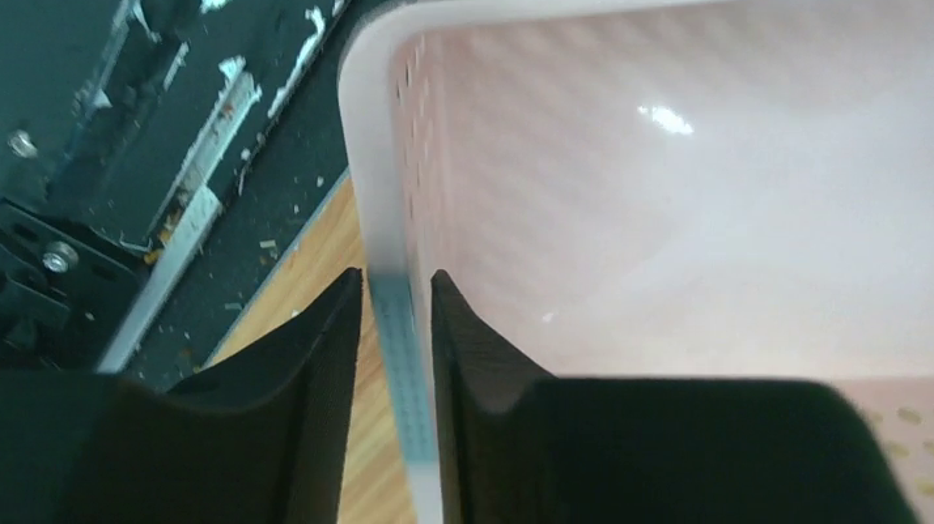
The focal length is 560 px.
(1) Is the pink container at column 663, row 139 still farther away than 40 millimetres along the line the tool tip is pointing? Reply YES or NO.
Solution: YES
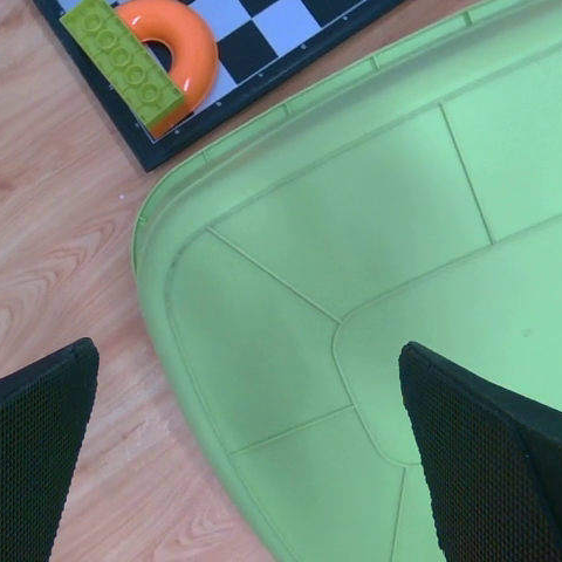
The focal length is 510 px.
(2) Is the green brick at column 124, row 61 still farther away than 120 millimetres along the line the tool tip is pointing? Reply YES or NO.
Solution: YES
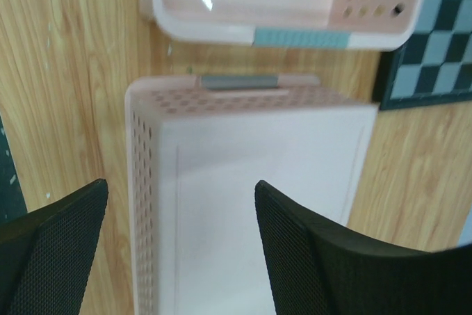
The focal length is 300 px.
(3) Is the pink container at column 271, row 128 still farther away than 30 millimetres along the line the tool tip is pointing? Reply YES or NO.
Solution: YES
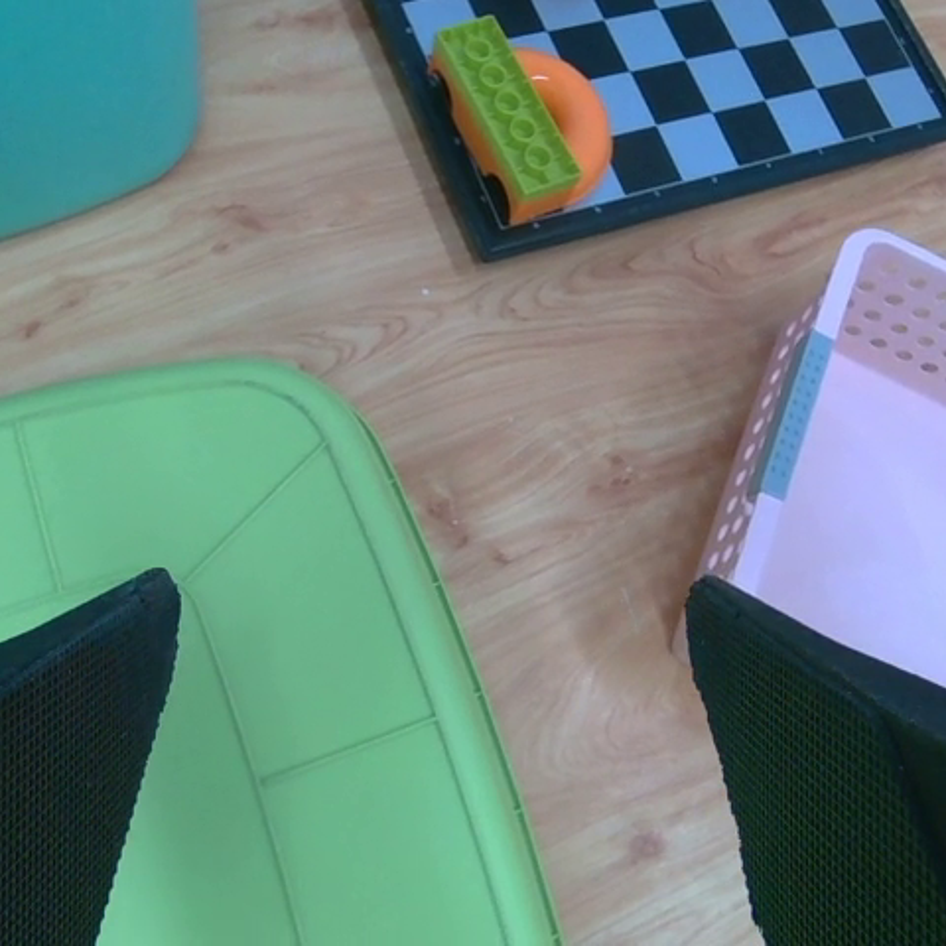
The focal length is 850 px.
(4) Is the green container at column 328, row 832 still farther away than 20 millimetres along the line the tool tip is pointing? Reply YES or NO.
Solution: NO
